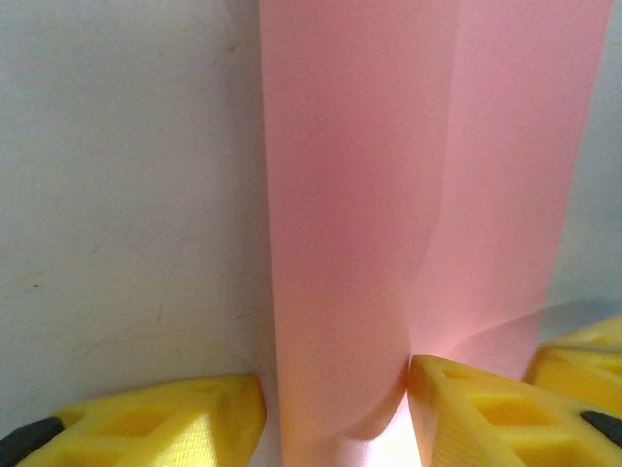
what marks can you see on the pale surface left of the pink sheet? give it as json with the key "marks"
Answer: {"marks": "a few small brownish specks and faint scuffs"}
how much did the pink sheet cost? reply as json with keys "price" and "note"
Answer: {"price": null, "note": "can't tell the price from a photo"}
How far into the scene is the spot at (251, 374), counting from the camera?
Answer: 86 mm
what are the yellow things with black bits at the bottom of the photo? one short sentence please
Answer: they look like the fingers of the gripper.
